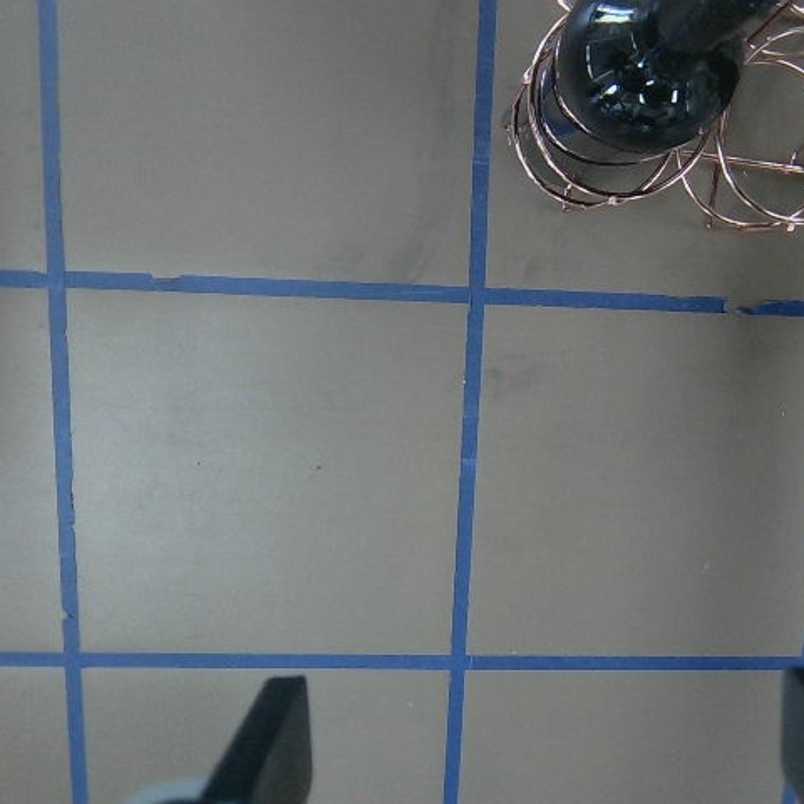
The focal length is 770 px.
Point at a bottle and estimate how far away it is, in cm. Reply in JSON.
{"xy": [644, 67], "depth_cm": 27.3}
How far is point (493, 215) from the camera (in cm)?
45.7
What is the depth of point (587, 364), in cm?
47.7
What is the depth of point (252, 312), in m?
0.458
